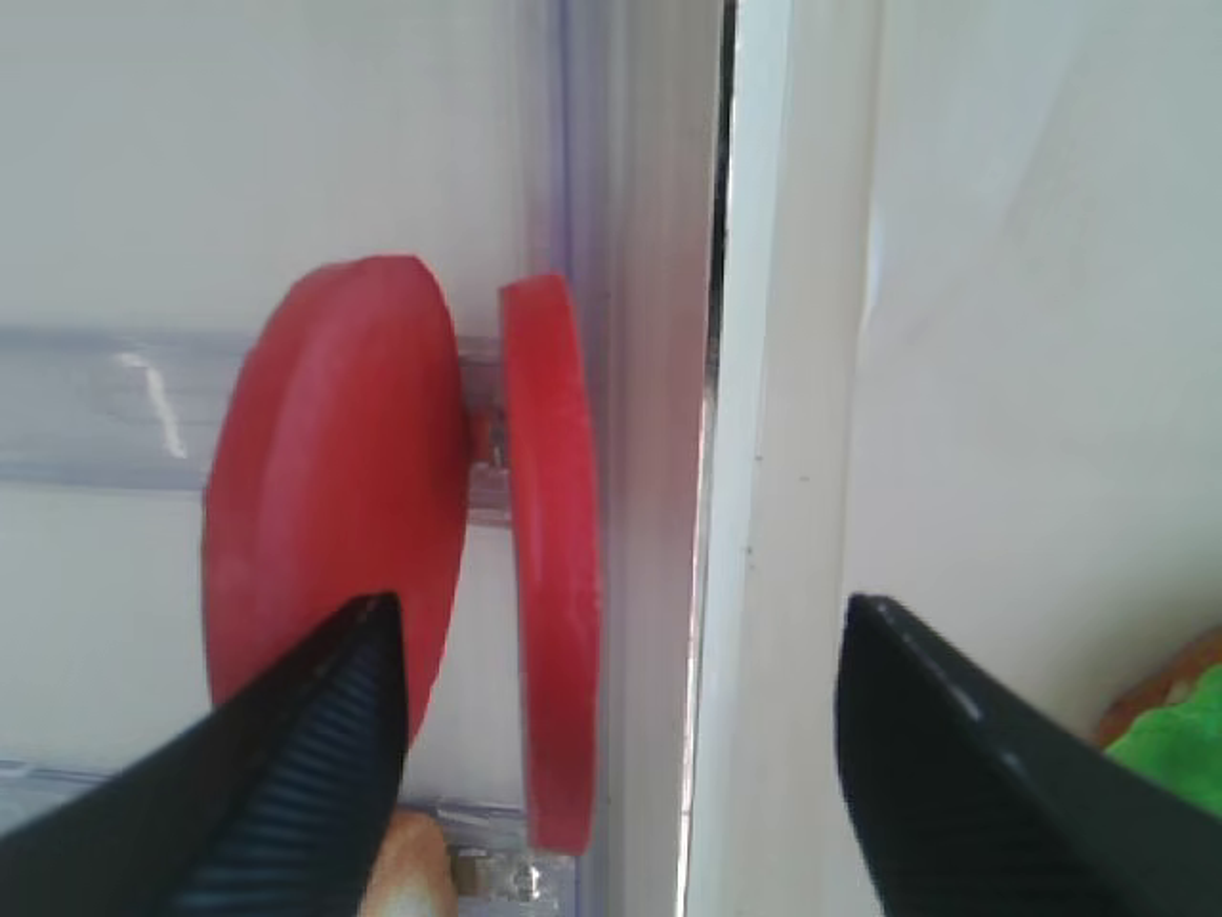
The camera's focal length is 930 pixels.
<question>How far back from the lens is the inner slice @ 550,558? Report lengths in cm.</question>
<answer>It's about 10.1 cm away.</answer>
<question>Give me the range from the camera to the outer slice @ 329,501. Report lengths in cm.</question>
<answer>Looks like 11.4 cm.</answer>
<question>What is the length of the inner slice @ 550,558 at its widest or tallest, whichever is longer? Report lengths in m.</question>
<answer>close to 0.077 m</answer>
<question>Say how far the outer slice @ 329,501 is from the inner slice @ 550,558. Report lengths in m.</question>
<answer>Approximately 0.031 m.</answer>
